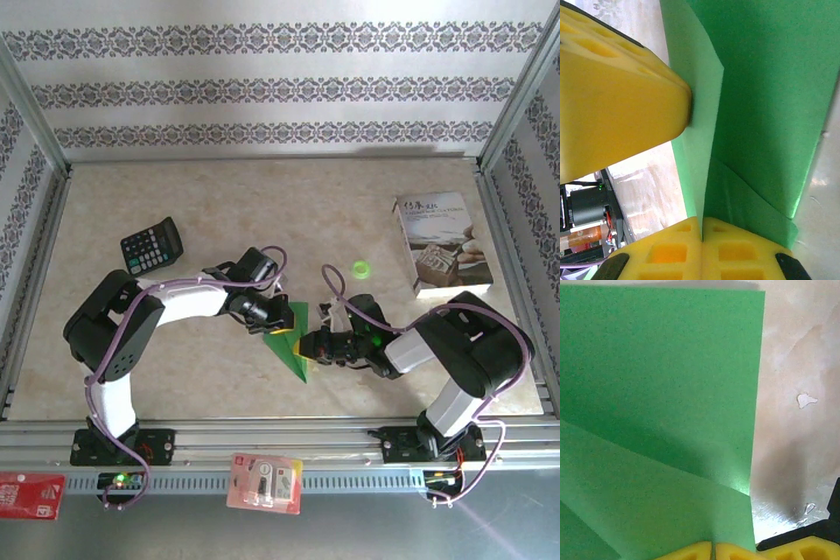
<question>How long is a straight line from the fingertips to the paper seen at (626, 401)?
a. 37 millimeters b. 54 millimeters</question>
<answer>b.</answer>
